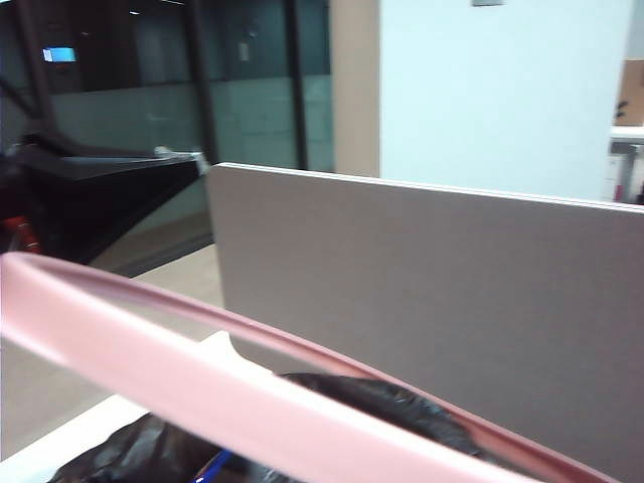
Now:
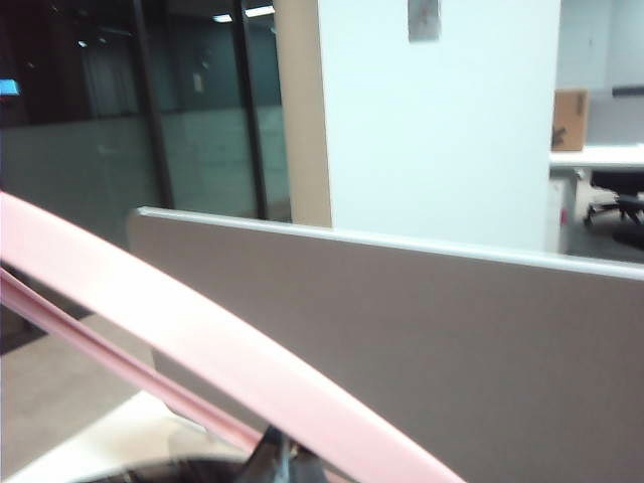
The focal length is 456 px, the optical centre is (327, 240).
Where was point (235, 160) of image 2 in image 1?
[279, 130]
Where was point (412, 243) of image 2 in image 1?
[507, 191]
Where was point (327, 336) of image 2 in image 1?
[407, 286]
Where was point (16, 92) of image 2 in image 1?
[72, 59]
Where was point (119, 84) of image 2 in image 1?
[169, 51]
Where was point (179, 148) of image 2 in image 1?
[225, 117]
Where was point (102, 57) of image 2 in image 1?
[150, 26]
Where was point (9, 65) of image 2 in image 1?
[65, 34]
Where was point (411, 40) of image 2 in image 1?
[475, 5]
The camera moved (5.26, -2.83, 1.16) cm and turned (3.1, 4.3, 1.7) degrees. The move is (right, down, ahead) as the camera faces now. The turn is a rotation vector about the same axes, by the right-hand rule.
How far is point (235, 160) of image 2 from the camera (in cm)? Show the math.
Same point in image 1: (279, 130)
Lens distortion: small
Without the rotation = (279, 130) rotated by (-3.1, -4.3, -1.7) degrees = (242, 157)
Disparity in x = 242 - 235 = 7 px, too small to triangulate
Estimated depth: about 391.2 cm
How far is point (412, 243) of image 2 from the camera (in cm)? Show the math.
Same point in image 1: (507, 191)
Lens distortion: small
Without the rotation = (507, 191) rotated by (-3.1, -4.3, -1.7) degrees = (467, 212)
Disparity in x = 467 - 412 = 55 px
Pixels from centre = 467 - 327 = 140 px
Depth = (focal length * move right - pixels from centre * move ahead) / disparity = (456 * 5.26 - 140 * 1.16) / 55 = (2398.56 - 162.4) / 55 = 2236.16 / 55 = 40.7 cm
